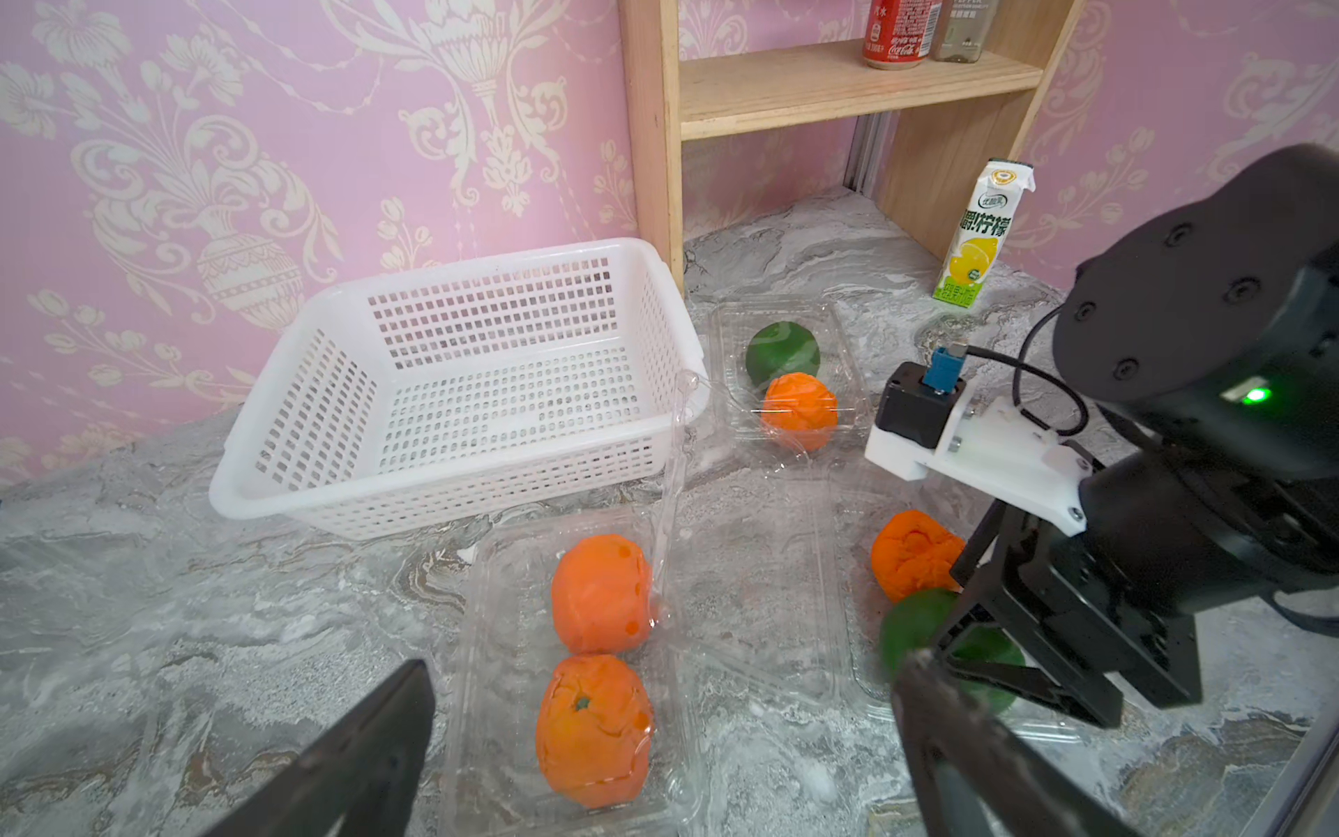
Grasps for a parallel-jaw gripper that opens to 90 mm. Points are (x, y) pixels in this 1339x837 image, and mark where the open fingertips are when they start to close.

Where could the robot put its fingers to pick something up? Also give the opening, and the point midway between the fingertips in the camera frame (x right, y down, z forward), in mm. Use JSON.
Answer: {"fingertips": [[748, 422], [844, 416]], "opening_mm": 87, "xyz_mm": [120, 7, 427]}

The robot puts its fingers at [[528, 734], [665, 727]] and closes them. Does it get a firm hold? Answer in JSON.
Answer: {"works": true}

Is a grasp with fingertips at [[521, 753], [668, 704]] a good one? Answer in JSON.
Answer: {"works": true}

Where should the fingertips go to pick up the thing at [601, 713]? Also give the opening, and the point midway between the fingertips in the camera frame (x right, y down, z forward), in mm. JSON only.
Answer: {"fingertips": [[530, 799], [655, 672]], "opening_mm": 89, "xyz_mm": [-39, 174, 272]}

